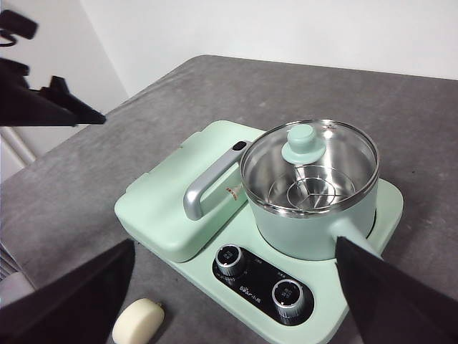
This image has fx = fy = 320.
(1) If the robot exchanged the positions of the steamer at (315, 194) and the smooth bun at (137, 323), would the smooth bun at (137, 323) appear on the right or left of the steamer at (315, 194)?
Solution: Right.
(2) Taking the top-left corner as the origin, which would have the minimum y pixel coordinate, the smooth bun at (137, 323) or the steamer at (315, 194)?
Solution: The steamer.
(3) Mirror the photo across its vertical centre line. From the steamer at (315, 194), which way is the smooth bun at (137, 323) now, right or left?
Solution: Right.
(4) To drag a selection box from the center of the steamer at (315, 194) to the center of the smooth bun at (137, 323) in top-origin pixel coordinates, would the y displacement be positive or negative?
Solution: Positive.
